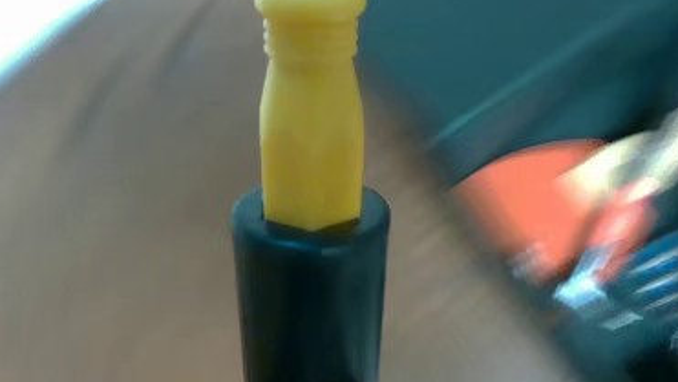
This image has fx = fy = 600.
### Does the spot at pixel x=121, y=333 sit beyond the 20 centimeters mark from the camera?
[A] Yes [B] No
[A]

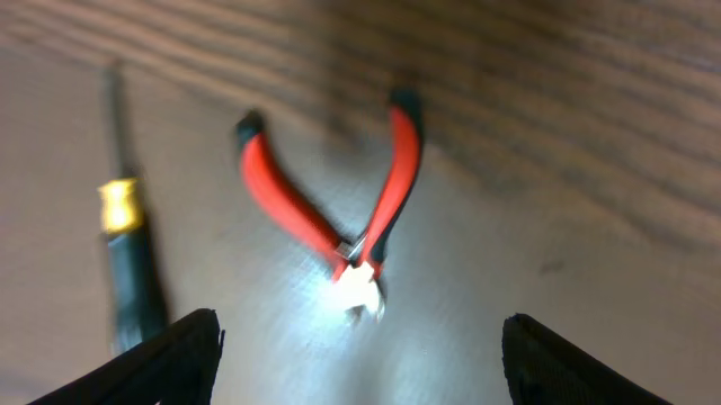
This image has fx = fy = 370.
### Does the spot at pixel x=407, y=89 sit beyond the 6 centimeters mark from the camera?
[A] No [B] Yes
[B]

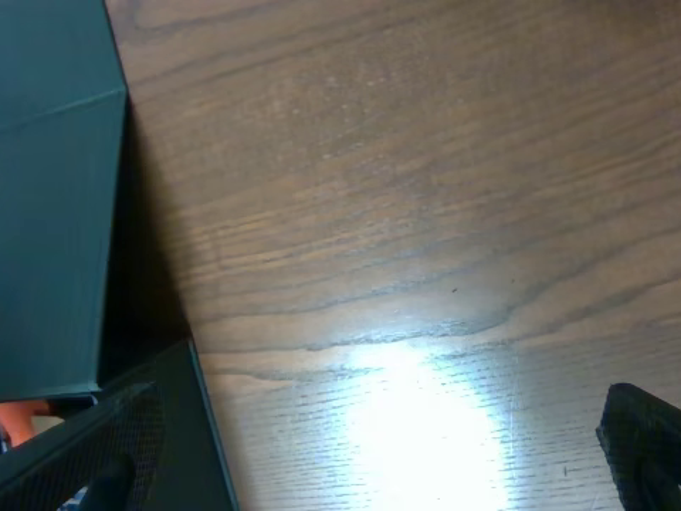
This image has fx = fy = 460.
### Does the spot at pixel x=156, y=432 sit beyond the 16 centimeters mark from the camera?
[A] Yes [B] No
[B]

